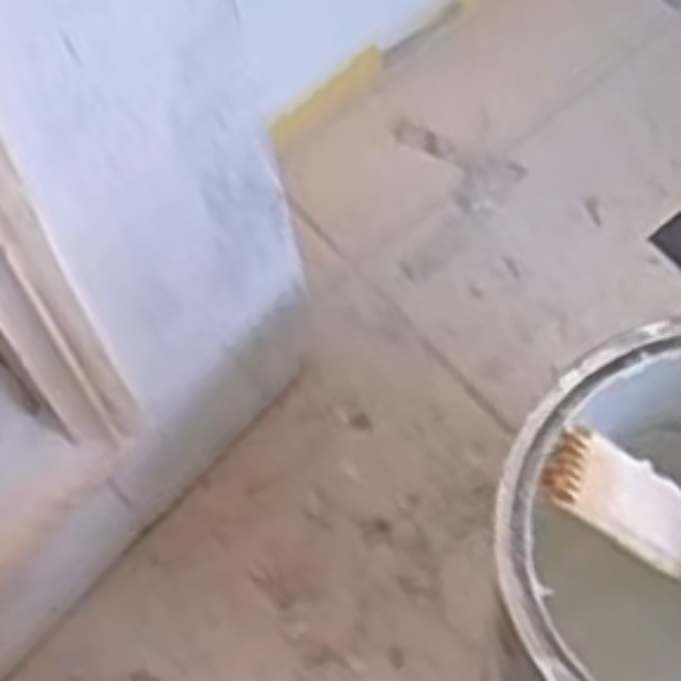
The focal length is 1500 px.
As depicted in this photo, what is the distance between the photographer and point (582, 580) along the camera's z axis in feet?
2.29

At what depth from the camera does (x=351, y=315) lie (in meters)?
0.80

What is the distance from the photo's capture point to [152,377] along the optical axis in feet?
2.10

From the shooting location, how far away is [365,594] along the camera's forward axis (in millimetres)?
738

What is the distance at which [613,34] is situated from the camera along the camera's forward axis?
0.86 meters

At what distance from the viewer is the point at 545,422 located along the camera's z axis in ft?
1.80

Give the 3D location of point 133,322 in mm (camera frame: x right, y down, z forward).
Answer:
(-83, -7, 608)

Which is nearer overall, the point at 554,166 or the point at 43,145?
the point at 43,145

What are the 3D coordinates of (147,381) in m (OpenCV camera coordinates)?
(-0.081, 0.018, 0.639)

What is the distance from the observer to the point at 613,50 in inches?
33.73

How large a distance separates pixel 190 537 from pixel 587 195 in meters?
0.29

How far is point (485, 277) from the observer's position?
80.8 centimetres

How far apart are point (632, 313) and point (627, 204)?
73mm

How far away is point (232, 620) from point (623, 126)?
13.79 inches

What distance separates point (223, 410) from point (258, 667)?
0.13 meters

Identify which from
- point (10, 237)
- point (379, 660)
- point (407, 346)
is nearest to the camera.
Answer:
point (10, 237)

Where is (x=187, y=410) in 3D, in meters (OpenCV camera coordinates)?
(-0.070, 0.032, 0.697)

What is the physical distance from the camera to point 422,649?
2.371ft

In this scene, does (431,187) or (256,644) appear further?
(431,187)

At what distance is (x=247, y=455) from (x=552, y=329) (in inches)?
6.81

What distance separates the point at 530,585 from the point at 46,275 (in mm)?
198

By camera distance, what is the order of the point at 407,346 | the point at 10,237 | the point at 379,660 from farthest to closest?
the point at 407,346, the point at 379,660, the point at 10,237
